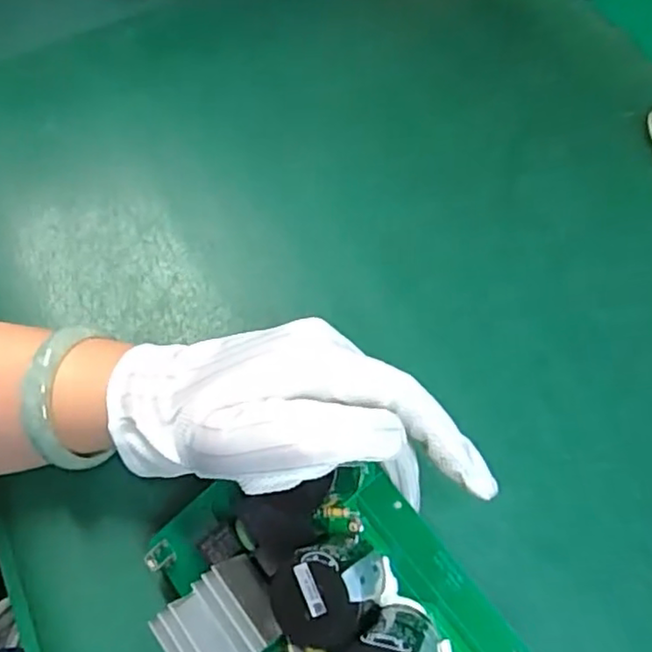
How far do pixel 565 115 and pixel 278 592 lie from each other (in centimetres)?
37.6

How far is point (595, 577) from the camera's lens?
0.332m

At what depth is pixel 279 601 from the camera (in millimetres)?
237

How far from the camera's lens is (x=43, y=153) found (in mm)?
433

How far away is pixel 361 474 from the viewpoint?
28.8 cm

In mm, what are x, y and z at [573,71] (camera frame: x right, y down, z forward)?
(176, -182, 473)

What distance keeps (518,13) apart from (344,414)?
1.302ft

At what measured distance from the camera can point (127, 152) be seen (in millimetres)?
439

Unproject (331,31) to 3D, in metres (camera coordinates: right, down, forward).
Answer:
(0.004, -0.220, 0.488)

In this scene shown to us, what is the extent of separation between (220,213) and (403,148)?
0.432ft

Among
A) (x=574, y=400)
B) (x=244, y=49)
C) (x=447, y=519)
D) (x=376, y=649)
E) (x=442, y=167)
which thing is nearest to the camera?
(x=376, y=649)

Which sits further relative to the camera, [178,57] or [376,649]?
[178,57]

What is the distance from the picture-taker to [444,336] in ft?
1.260

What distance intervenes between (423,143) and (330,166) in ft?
0.214

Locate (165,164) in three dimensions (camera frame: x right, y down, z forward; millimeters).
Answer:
(-110, -110, 437)

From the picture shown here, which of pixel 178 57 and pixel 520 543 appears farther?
pixel 178 57

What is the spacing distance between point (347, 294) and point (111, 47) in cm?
26.8

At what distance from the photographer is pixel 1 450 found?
0.999 ft

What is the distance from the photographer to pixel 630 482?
0.355 m

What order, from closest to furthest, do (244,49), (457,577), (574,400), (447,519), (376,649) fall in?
(376,649) < (457,577) < (447,519) < (574,400) < (244,49)

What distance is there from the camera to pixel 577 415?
36.7 cm

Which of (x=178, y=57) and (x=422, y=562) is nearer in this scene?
(x=422, y=562)

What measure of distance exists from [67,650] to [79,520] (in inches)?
2.30
